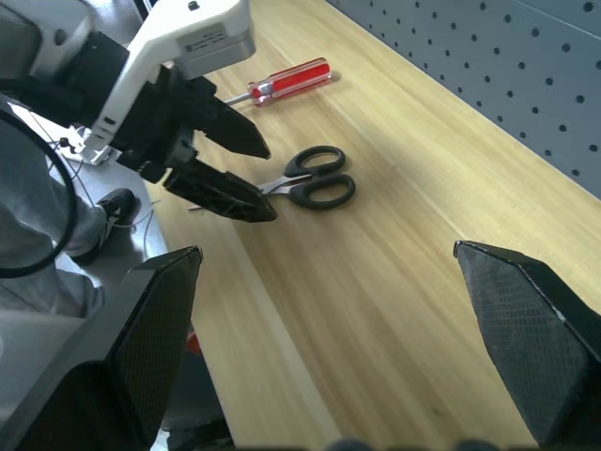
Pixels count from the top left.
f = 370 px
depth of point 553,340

About 6.6 cm from the camera.

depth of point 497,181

About 27.7 cm from the camera.

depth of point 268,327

About 23.9 cm from the camera.

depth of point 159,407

About 7.3 cm from the camera.

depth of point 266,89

About 36.2 cm from the camera.

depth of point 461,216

About 26.4 cm from the camera.

